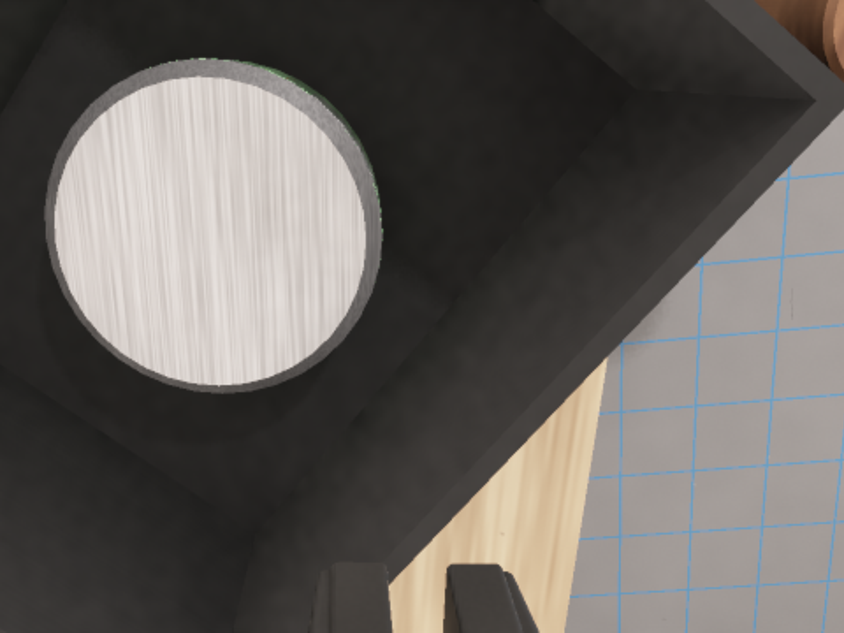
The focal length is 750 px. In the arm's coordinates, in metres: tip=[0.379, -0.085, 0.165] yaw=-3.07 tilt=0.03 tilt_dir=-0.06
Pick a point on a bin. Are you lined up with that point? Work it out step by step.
Bin: at (143, 480)
Spot straight below the gripper: (385, 311)
Gap right in the image ≈ -0.075 m
Gap up in the image ≈ -0.054 m
Image right, in the arm's axes = (cos(yaw), sin(yaw)) = (cos(-3.07), sin(-3.07)) = (-0.997, -0.072)
Image up, in the arm's axes = (-sin(yaw), cos(yaw)) = (0.072, -0.997)
Move = gap right * image right + gap up * image up = -0.075 * (-0.997, -0.072) + (-0.054) * (0.072, -0.997) = (0.071, 0.059) m
Goal = tip + move = (0.379, -0.085) + (0.071, 0.059) = (0.450, -0.026) m
Length of the move = sqrt(0.071^2 + 0.059^2) = 0.092 m
Lined up (within 0.02 m)? 0.092 >= 0.02, so no
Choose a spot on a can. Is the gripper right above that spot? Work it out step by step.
Can: at (215, 224)
Spot straight below the gripper: (385, 311)
Gap right in the image ≈ -0.044 m
Gap up in the image ≈ 0.032 m
Image right, in the arm's axes = (cos(yaw), sin(yaw)) = (cos(-3.07), sin(-3.07)) = (-0.997, -0.072)
Image up, in the arm's axes = (-sin(yaw), cos(yaw)) = (0.072, -0.997)
Move = gap right * image right + gap up * image up = -0.044 * (-0.997, -0.072) + 0.032 * (0.072, -0.997) = (0.046, -0.029) m
Goal = tip + move = (0.379, -0.085) + (0.046, -0.029) = (0.425, -0.114) m
Length of the move = sqrt(0.046^2 + (-0.029)^2) = 0.054 m
Lined up (within 0.02 m)? 0.054 >= 0.02, so no
